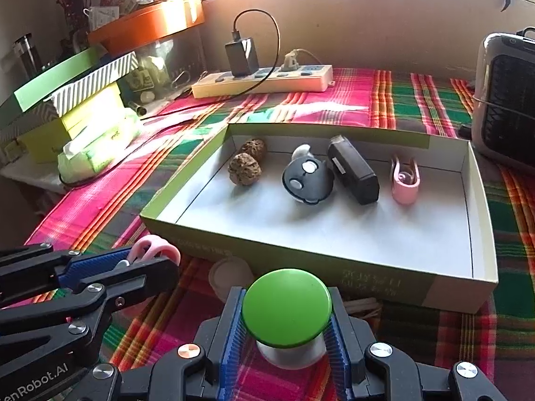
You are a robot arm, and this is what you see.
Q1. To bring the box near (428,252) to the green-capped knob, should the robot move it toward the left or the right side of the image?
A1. left

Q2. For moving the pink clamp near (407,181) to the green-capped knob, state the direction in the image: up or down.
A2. down

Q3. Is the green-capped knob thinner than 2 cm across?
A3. no

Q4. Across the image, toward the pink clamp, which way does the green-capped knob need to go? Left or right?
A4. right

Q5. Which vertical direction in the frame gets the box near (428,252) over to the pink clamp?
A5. up

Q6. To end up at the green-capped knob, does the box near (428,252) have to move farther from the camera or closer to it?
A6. closer

